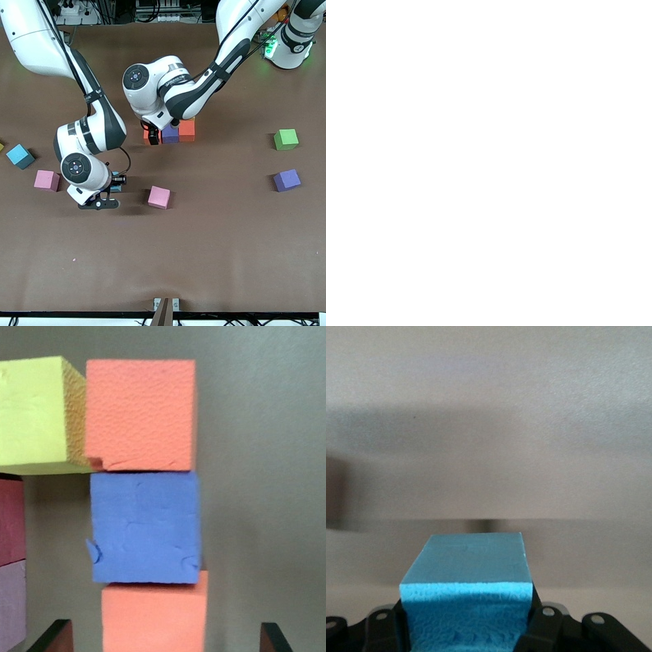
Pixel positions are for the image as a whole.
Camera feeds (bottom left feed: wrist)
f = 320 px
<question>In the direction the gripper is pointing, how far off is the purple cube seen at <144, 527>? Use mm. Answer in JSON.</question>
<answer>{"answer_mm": 15}</answer>
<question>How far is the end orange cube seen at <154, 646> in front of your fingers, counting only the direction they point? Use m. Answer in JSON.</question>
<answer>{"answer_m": 0.011}</answer>
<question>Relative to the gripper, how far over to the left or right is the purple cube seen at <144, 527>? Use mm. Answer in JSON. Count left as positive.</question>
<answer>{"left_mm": 13}</answer>
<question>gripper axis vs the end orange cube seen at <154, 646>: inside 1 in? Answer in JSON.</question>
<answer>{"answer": true}</answer>
